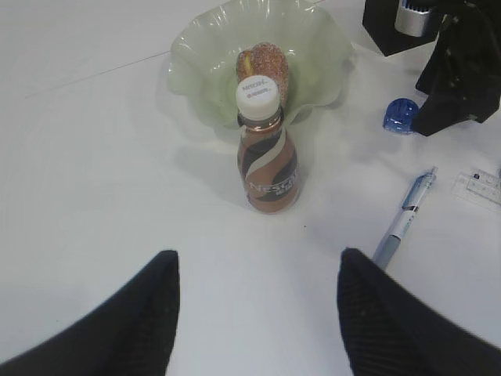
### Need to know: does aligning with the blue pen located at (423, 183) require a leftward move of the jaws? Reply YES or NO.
NO

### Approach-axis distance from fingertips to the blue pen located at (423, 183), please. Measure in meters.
around 0.266 m

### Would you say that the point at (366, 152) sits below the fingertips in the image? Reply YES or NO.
NO

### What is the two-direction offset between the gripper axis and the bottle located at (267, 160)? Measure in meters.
right: 0.010 m / down: 0.032 m

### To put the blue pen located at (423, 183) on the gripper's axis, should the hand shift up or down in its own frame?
down

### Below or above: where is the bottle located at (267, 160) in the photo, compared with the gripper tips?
above

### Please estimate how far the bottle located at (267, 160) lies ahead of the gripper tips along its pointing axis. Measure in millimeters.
around 206 mm

